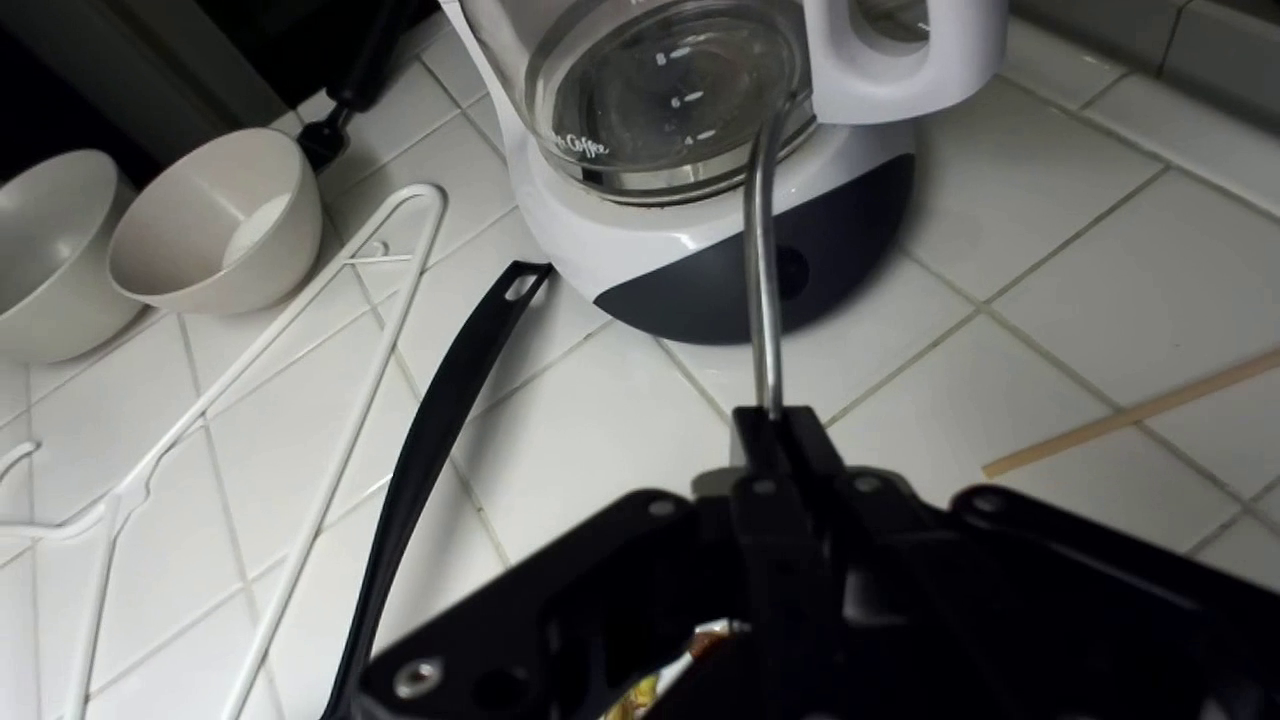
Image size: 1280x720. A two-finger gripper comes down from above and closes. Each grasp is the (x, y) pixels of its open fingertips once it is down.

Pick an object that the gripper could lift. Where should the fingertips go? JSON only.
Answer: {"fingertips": [[424, 381], [558, 373]]}

